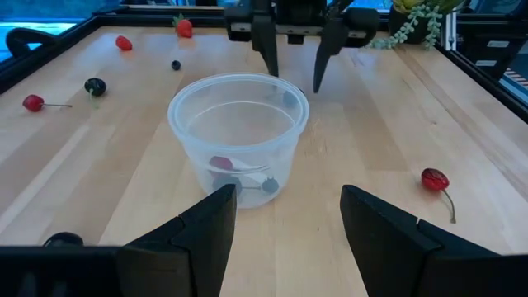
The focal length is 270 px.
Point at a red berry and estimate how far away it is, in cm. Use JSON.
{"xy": [435, 181], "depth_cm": 24.7}
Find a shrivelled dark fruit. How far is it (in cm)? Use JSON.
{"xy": [270, 185], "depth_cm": 21.7}
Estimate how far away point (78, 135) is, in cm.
30.5
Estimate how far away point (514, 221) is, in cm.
23.1
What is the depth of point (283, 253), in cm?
20.5
